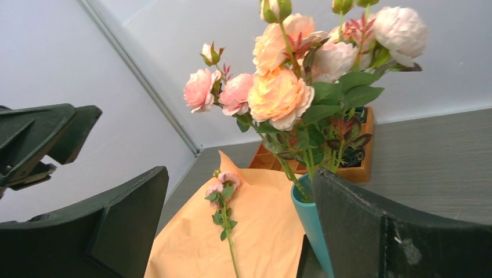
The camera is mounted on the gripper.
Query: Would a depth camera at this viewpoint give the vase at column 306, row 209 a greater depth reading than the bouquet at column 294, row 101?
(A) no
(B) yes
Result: (B)
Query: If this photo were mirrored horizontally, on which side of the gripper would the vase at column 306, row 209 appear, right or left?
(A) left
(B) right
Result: (A)
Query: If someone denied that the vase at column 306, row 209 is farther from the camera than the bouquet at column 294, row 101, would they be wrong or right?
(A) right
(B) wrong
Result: (B)
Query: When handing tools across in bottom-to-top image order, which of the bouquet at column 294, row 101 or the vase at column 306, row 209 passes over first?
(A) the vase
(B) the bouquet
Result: (A)
